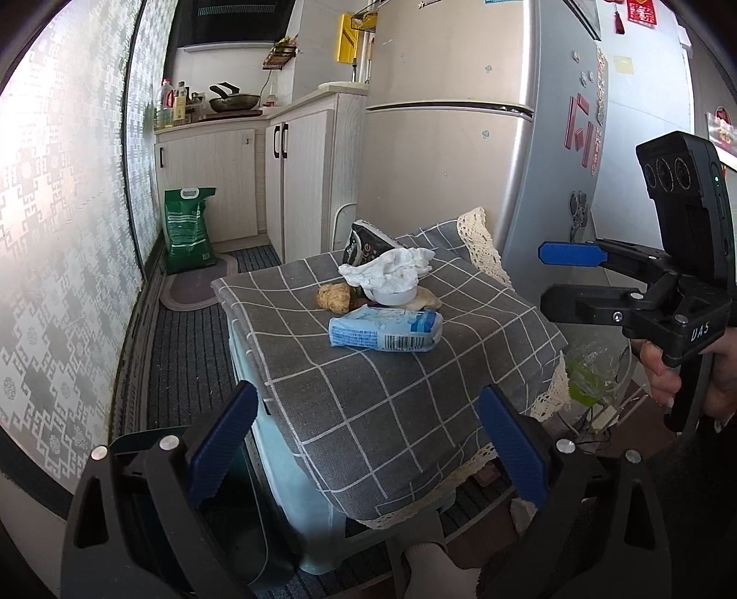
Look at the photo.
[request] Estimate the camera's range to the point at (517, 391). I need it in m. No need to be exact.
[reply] 0.24m
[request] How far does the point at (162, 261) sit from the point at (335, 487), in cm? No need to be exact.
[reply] 144cm
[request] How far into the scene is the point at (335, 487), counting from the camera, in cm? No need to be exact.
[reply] 15cm
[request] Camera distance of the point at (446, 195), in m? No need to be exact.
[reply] 0.39m
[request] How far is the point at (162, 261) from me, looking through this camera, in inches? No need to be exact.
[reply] 45in
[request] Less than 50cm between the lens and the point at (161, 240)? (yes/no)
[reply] no
